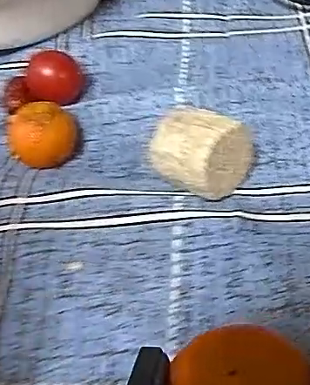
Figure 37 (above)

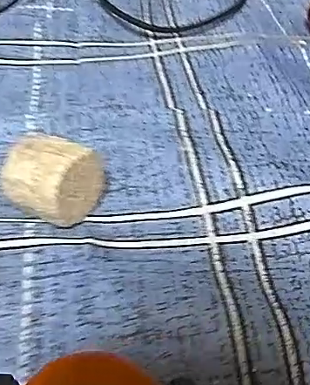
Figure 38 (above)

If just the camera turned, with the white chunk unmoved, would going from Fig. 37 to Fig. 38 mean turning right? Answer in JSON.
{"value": "yes"}
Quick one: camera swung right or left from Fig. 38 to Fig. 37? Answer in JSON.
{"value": "left"}
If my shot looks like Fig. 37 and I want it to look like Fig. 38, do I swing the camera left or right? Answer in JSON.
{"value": "right"}
